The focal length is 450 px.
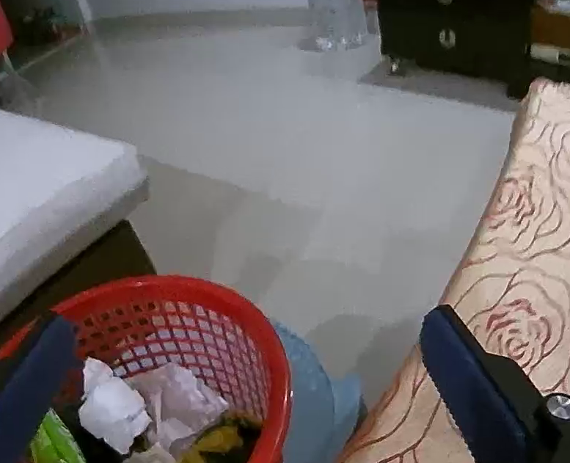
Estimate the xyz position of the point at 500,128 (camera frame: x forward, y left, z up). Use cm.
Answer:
(114.4, -60.9, 27.4)

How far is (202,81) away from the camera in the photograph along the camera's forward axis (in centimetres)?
180.0

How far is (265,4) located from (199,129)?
1.110 m

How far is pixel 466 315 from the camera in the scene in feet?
0.983

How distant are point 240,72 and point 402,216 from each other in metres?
1.105

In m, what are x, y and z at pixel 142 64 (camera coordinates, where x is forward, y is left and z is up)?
(2.154, 0.732, 0.859)

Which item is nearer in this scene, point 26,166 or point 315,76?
point 26,166

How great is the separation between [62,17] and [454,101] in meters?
3.566

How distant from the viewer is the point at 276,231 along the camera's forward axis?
1.028 meters

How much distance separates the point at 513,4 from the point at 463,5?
0.157 metres

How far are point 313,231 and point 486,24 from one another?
2.717 feet

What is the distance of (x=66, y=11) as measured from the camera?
326.3 centimetres

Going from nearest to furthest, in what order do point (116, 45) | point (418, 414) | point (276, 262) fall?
point (418, 414), point (276, 262), point (116, 45)

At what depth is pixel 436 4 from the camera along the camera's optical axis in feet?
3.931

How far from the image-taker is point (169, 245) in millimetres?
1058

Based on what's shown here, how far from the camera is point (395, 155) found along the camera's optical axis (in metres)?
1.153

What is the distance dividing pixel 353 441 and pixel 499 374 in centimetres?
19.8

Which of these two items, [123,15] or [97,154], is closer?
[97,154]

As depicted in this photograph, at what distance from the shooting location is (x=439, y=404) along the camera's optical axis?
0.257m

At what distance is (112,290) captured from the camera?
0.304 m

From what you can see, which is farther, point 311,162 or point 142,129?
point 142,129

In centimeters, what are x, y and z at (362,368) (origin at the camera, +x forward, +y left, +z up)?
(72.9, -13.2, -23.0)

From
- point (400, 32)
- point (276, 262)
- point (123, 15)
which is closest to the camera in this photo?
point (276, 262)
